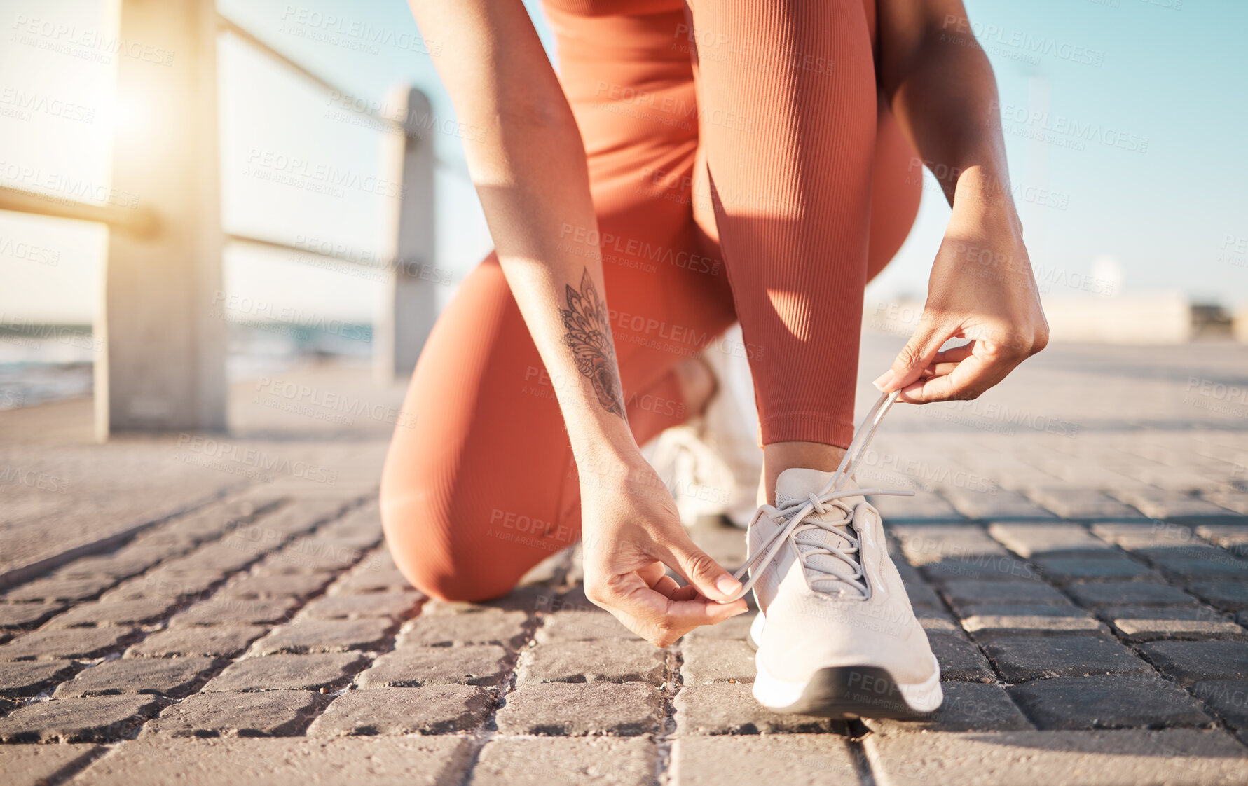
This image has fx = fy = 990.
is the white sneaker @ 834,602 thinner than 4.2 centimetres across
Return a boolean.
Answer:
False
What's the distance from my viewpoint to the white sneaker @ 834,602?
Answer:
60.2 centimetres
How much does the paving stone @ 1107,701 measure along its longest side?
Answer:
12.7 centimetres
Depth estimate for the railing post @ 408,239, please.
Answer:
318.2 centimetres
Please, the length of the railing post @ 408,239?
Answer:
94.0 centimetres
